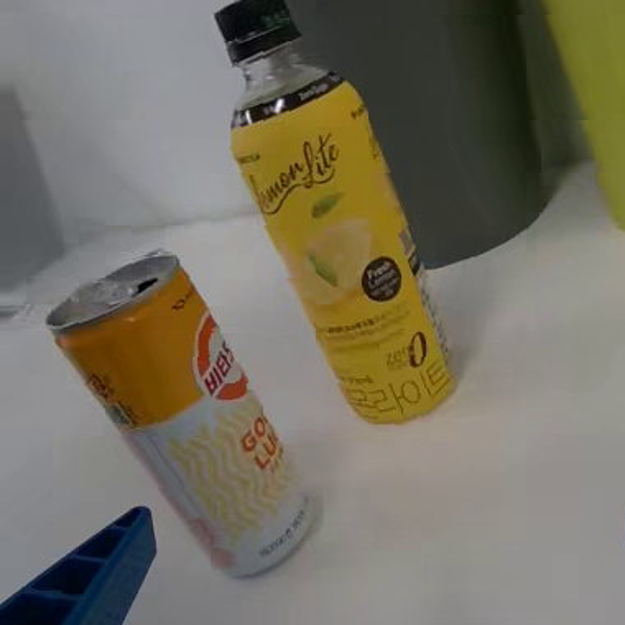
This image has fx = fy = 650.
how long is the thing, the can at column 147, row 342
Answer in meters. 0.136 meters
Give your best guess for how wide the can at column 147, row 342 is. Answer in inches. 1.9 inches
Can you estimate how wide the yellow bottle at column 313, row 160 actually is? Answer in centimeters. 5.9 centimeters
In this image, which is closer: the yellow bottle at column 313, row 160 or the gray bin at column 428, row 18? the yellow bottle
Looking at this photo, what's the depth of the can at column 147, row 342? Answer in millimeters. 222 millimeters
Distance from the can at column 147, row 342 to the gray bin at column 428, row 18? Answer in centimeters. 28.0 centimeters
